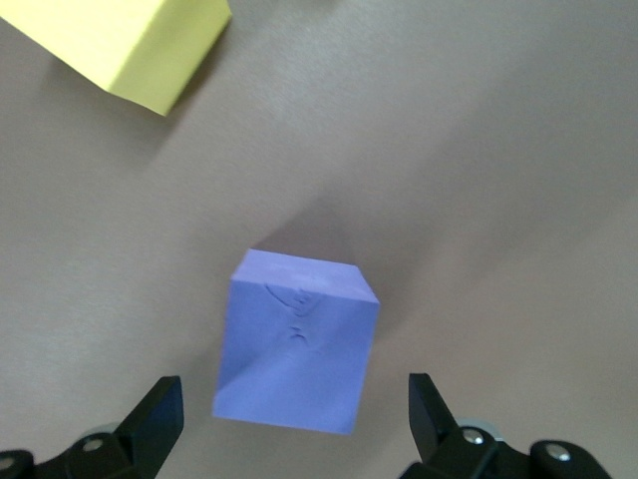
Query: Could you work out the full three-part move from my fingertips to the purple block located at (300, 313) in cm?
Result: right by 0.3; up by 3.2; back by 0.7
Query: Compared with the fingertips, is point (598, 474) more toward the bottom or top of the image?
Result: bottom
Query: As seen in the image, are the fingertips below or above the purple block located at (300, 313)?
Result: below
